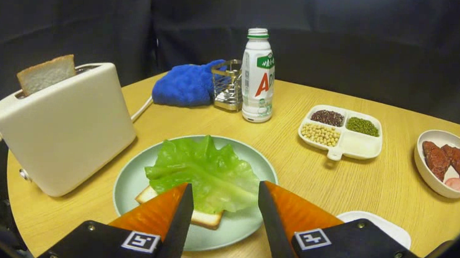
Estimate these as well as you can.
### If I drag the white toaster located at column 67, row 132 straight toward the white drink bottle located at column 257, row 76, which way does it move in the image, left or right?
Right.

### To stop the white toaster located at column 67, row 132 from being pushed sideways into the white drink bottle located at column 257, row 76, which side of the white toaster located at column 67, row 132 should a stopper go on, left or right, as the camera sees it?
Right.

